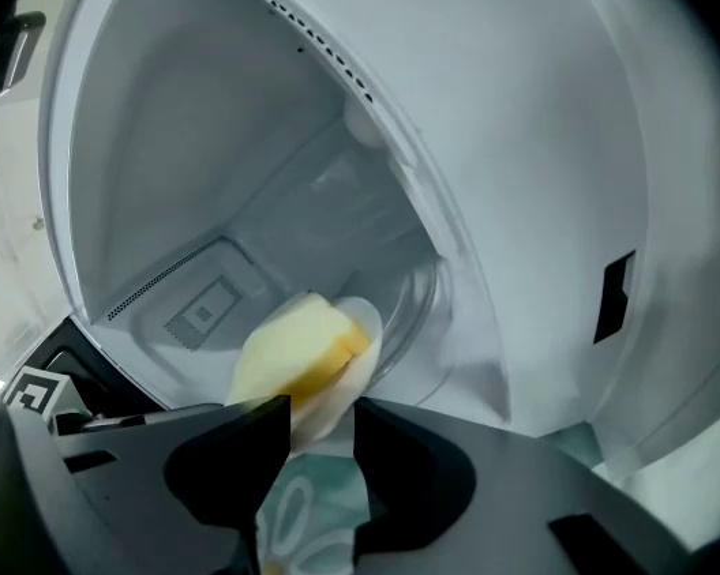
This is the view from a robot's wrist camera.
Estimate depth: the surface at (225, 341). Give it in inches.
About 10.0 inches from the camera.
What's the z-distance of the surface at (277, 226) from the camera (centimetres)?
That's 29.1 centimetres.
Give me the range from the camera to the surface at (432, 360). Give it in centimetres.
It's 10.7 centimetres away.
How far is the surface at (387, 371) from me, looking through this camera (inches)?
Roughly 4.7 inches from the viewpoint.
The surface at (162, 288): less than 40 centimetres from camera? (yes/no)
Yes
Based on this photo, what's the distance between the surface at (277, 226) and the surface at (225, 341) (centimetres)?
18.9 centimetres or so.
